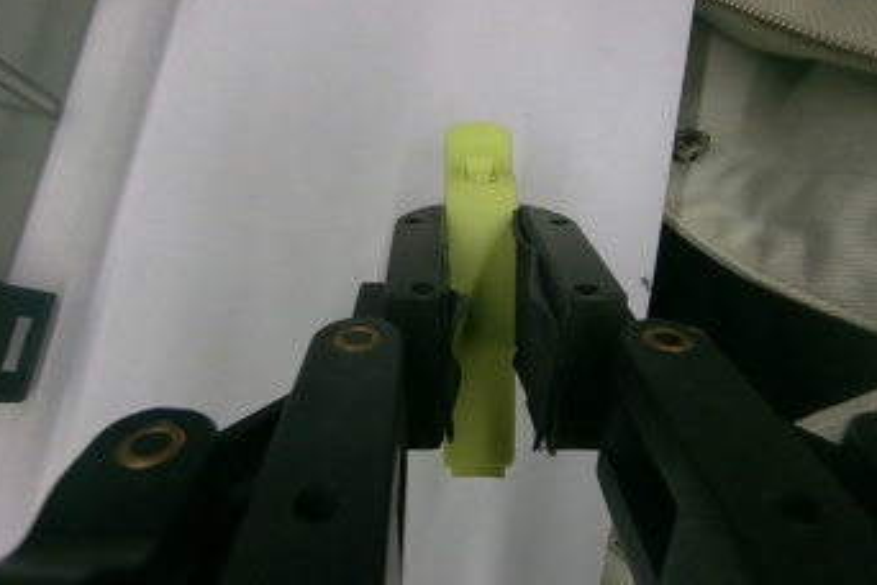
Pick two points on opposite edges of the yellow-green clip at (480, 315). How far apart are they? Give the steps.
Physical span ≈ 6.6 cm
Edge pixels: (480, 124), (480, 475)
Apparent span = 475 - 124 = 351 px
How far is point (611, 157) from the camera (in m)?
0.149
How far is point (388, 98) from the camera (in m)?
0.150
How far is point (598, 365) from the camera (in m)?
0.081
